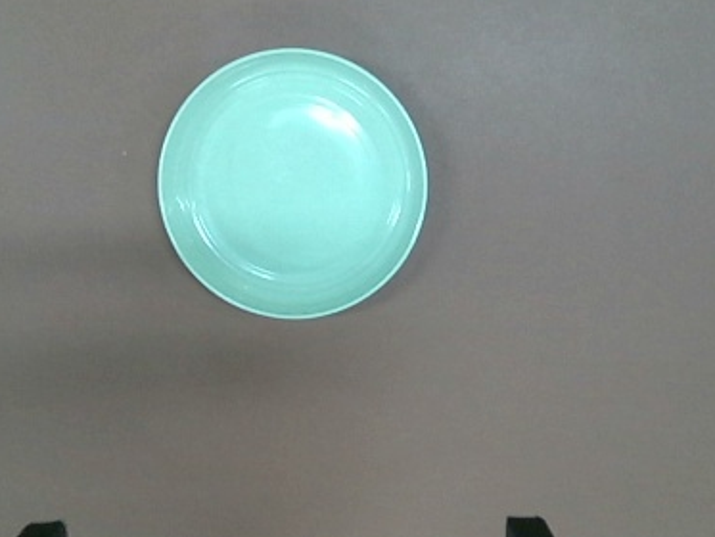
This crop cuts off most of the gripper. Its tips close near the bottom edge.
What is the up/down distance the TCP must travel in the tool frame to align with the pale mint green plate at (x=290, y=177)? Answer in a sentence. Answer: Nudge it 0.077 meters up.
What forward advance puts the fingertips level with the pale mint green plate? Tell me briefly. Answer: 0.409 meters in the pointing direction.
